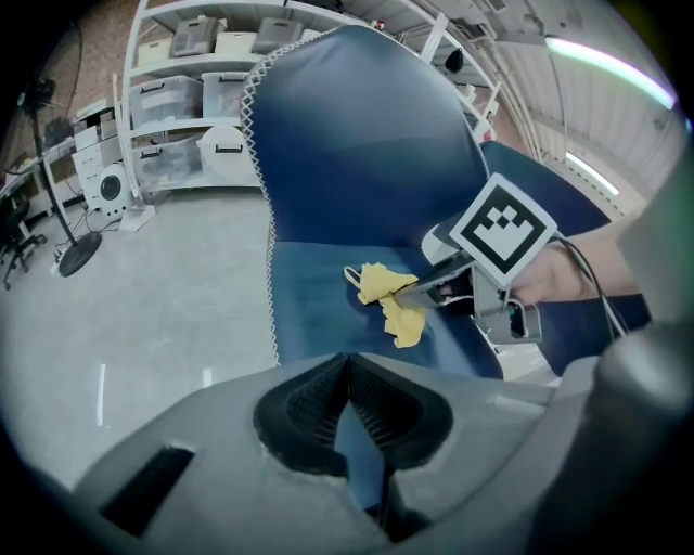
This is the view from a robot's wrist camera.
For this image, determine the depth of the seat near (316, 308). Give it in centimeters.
20.9

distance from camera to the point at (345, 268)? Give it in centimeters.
26.8

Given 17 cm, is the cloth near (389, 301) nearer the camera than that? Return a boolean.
false

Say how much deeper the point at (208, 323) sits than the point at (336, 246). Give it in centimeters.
20.6

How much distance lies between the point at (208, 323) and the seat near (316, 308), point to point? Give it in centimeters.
59.9

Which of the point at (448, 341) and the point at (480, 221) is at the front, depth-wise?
point at (480, 221)

